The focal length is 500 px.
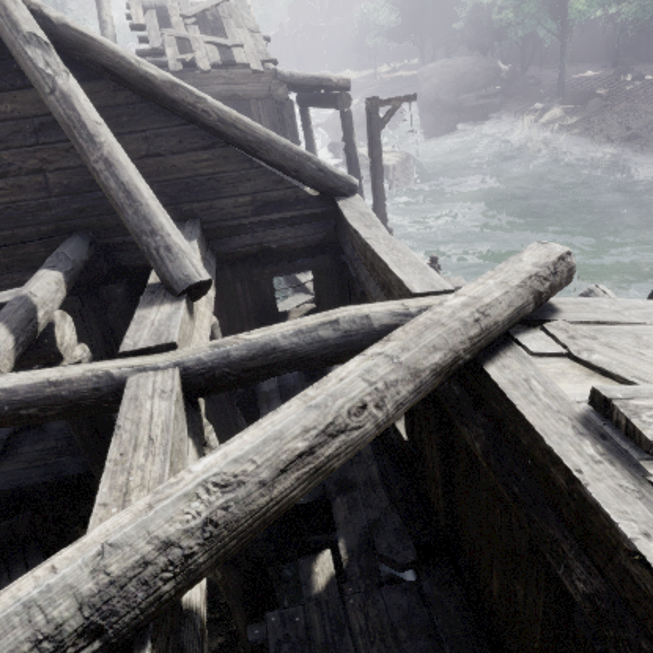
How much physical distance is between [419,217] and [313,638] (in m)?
22.1

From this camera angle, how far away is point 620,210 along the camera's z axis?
21824 mm

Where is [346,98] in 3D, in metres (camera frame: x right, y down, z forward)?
(0.61, -7.36, 16.72)

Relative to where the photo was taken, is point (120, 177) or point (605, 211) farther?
point (605, 211)

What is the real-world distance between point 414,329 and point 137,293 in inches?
253

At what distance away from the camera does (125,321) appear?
27.1ft

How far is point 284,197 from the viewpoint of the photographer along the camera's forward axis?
7872 mm

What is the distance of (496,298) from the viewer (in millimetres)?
3484

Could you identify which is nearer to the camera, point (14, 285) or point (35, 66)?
point (35, 66)

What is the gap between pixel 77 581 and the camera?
183cm

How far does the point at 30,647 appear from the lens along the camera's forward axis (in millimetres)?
1676

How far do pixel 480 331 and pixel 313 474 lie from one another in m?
1.53

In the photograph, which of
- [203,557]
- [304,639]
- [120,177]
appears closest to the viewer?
[203,557]

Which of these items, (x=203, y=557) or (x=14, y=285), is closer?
(x=203, y=557)

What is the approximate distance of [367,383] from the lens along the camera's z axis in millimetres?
2756

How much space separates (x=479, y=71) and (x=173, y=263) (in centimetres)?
4696

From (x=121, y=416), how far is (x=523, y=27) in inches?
1718

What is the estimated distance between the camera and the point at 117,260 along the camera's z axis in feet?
26.0

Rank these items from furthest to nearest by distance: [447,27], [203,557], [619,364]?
[447,27] → [619,364] → [203,557]

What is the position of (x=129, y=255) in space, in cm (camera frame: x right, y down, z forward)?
(-315, -111, 793)

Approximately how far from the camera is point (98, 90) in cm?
687

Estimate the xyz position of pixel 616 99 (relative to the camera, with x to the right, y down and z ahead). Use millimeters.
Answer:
(18147, -14203, 33327)

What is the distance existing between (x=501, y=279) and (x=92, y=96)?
6.17 metres
